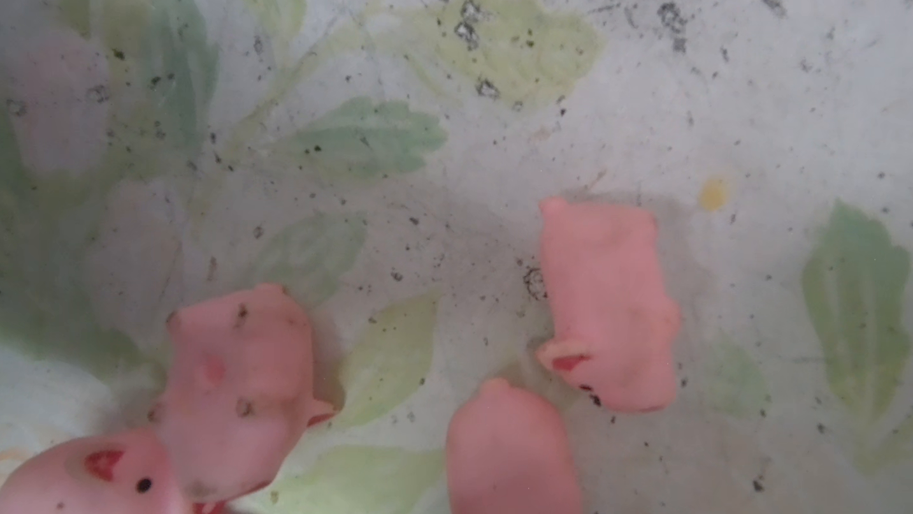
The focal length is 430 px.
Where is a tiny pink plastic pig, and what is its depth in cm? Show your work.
Pixel: (513, 481)
Edges: (447, 484), (579, 486)
Size in the image = sqrt((579 - 447)^2 + (486 - 484)^2) = 132 px
Physical size: about 3.0 cm
Depth = focal length * physical size / size in the image = 430 * 3.0 / 132 = 9.8 cm
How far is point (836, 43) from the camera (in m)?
0.11
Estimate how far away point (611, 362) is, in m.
0.09
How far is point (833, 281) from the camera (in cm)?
11.4
